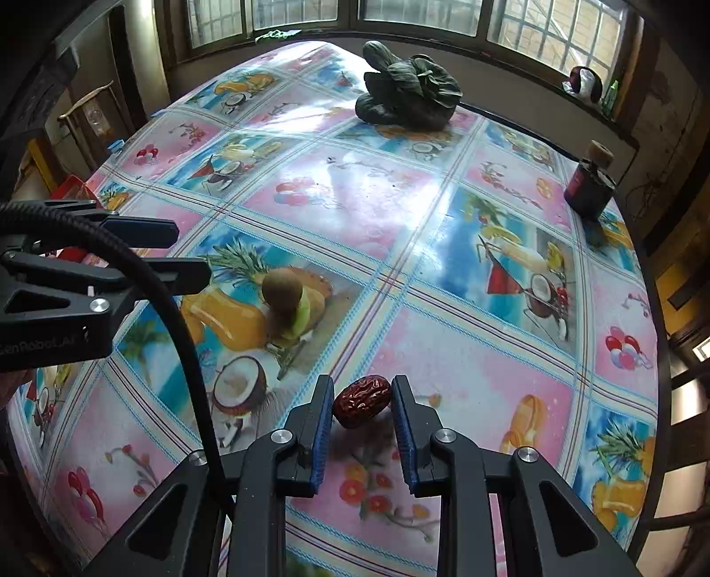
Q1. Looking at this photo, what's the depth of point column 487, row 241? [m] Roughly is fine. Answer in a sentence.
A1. In camera coordinates, point column 487, row 241 has a depth of 0.19 m.

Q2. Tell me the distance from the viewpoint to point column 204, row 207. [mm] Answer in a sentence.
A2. From the viewpoint of this photo, point column 204, row 207 is 198 mm away.

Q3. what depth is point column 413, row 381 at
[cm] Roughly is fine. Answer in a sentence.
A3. The camera is separated from point column 413, row 381 by 14 cm.

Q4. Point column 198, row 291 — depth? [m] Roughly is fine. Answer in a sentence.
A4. Relative to the camera, point column 198, row 291 sits at a depth of 0.12 m.

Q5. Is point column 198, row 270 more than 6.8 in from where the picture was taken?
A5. no

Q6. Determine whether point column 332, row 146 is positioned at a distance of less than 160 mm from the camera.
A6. no

